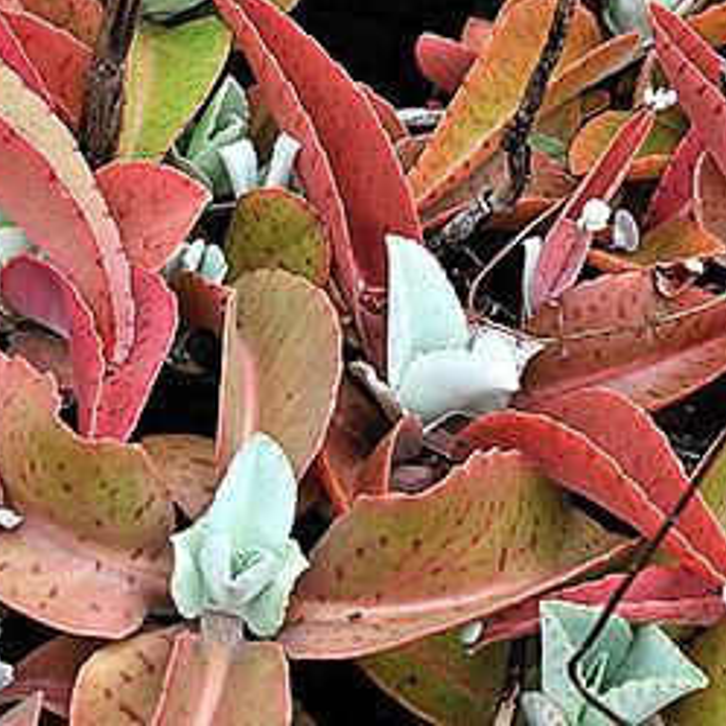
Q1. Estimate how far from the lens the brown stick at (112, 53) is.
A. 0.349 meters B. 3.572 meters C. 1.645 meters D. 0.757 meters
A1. D

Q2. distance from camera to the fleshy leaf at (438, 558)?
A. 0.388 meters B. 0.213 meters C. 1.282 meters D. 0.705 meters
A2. D

